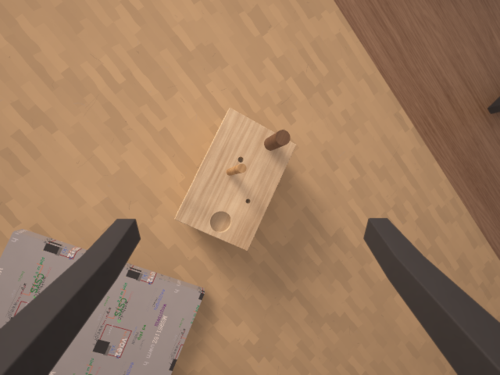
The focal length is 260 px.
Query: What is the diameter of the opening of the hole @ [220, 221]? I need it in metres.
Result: 0.02 m
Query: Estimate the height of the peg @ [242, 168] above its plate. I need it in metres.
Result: 0.07 m
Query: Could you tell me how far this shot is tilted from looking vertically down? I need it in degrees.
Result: 13°
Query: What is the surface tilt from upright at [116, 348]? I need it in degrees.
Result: 90°
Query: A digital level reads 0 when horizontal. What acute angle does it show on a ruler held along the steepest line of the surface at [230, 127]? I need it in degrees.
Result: 0°
